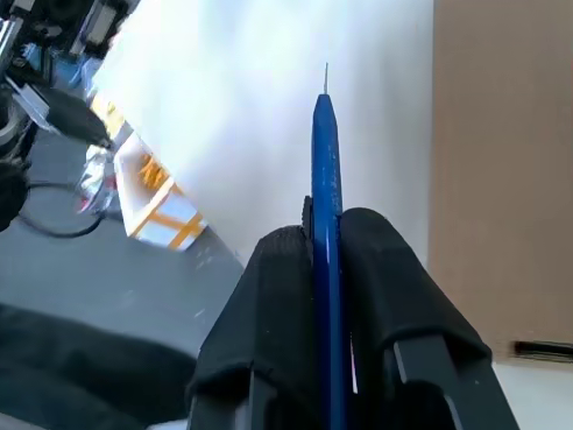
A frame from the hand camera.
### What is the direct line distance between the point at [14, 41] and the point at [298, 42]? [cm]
19.5 cm

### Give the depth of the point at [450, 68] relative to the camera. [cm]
18.1 cm

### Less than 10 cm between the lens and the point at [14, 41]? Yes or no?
No

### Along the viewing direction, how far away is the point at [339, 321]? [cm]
6.9 cm

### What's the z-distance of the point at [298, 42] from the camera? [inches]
13.4 in

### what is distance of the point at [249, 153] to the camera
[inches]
13.5 in

